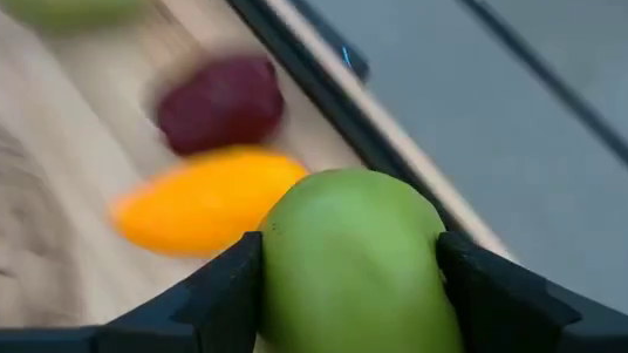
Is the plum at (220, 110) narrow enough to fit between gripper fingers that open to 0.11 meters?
Yes
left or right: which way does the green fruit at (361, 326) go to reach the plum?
Left
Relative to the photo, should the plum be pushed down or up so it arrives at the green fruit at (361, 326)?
Down
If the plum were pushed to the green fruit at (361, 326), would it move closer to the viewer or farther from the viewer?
Closer
